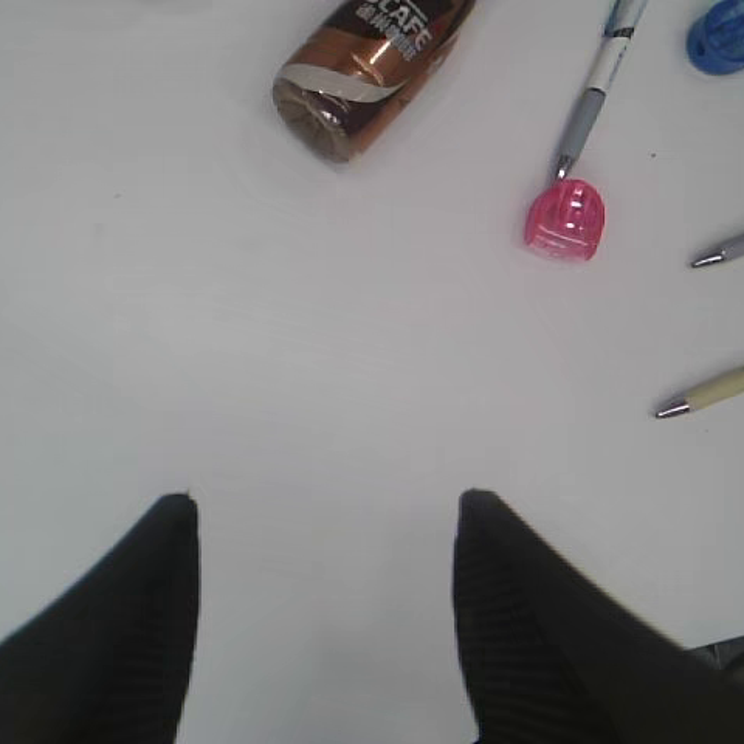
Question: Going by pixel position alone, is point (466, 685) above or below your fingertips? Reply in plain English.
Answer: Point (466, 685) appears below the fingertips in the image.

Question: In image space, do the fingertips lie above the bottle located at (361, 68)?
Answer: No.

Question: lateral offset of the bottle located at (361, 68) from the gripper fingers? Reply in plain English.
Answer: Estimate: 0.7 inches right.

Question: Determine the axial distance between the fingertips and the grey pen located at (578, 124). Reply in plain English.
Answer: 12.8 inches more.

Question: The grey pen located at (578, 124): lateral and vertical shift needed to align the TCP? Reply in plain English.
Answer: Move the gripper 5.4 inches right and 1.4 inches up.

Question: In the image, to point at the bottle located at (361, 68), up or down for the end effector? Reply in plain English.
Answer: Shift up, then it points at the bottle located at (361, 68).

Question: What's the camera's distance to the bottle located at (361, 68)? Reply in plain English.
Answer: Looks like 14.1 inches.

